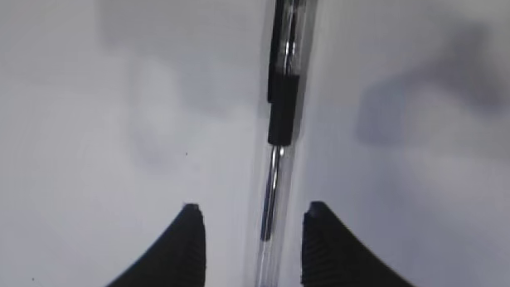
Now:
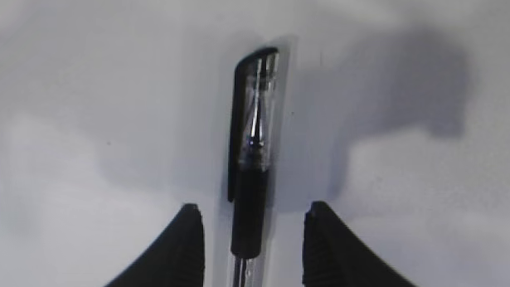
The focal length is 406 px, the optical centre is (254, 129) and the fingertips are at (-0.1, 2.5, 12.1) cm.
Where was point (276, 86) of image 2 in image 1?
[307, 2]
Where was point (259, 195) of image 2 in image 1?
[291, 95]
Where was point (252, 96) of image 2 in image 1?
[289, 11]
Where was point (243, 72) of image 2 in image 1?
out of view
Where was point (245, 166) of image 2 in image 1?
[280, 69]
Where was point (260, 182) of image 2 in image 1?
[292, 84]
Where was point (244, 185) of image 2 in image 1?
[279, 88]
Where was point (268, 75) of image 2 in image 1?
out of view
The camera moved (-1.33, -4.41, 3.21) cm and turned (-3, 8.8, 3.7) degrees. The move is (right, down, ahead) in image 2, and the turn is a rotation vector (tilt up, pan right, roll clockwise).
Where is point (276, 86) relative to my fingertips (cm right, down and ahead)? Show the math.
Same point in image 1: (307, 2)
Lens distortion: small
With the camera's turn undone = (307, 2) rotated by (3, -8.8, -3.7) degrees = (236, -22)
Shift in y = -22 - 86 = -108 px
Pixels from centre = -22 - 129 = -151 px
Depth = (focal length · move down - pixels from centre · move ahead) / shift = (406 · (-4.41) - (-151) · 3.21) / (-108) = (-1790.46 - (-484.71)) / (-108) = -1305.75 / (-108) = 12.1 cm
Right of the camera = (x - centre x) · depth / focal length = (276 - 254) · 12.1 / 406 = 0.7 cm
Down from the camera = (y - centre y) · depth / focal length = (86 - 129) · 12.1 / 406 = -1.3 cm
Offset = (right, down, depth) - fingertips = (0.7, -1.3, 12.1) - (-0.1, 2.5, 12.1) = (0.8, -3.8, 0.0) cm
Would closing now pinch that exact spot? no
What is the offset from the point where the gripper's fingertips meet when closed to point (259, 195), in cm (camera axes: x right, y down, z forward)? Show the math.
Same point in image 1: (291, 95)
Lens distortion: small
With the camera's turn undone = (291, 95) rotated by (3, -8.8, -3.7) degrees = (226, 73)
Shift in y = 73 - 195 = -122 px
Pixels from centre = 73 - 129 = -56 px
Depth = (focal length · move down - pixels from centre · move ahead) / shift = (406 · (-4.41) - (-56) · 3.21) / (-122) = (-1790.46 - (-179.76)) / (-122) = -1610.7 / (-122) = 13.2 cm
Right of the camera = (x - centre x) · depth / focal length = (259 - 254) · 13.2 / 406 = 0.2 cm
Down from the camera = (y - centre y) · depth / focal length = (195 - 129) · 13.2 / 406 = 2.1 cm
Offset = (right, down, depth) - fingertips = (0.2, 2.1, 13.2) - (-0.1, 2.5, 12.1) = (0.3, -0.4, 1.1) cm
Would closing now pinch that exact spot? maybe
